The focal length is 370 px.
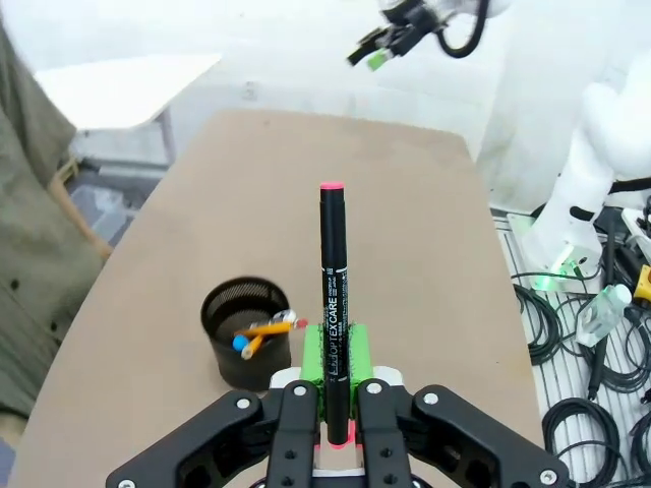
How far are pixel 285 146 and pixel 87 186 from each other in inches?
73.58

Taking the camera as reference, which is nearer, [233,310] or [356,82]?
[233,310]

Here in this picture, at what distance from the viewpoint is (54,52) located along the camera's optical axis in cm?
157.7

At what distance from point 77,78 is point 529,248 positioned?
1.551m

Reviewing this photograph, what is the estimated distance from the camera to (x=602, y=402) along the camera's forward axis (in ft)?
1.604

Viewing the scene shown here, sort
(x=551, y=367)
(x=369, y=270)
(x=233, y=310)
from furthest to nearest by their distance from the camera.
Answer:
(x=551, y=367), (x=369, y=270), (x=233, y=310)

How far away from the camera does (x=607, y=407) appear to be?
1.576ft

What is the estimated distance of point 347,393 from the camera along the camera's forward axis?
12.3cm

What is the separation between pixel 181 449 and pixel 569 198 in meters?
0.738

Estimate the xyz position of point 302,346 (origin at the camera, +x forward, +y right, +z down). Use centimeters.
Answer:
(41.0, -2.5, 11.1)

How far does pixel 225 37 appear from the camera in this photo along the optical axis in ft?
5.065

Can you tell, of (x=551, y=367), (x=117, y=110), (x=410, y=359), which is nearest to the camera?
(x=410, y=359)

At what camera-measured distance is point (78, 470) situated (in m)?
0.276

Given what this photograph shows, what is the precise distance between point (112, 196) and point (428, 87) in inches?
69.59

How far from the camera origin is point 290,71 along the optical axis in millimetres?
1649

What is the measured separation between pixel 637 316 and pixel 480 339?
54.8cm

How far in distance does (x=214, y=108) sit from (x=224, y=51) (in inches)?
13.32

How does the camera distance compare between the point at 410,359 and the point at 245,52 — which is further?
the point at 245,52

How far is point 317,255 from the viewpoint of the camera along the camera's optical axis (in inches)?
20.06

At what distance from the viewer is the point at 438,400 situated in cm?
10.2

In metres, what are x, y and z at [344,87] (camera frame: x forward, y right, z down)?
(1.672, 0.095, -0.778)

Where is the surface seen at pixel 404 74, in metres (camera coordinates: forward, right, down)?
(1.574, 0.373, -0.815)

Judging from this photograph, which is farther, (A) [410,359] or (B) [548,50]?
(B) [548,50]
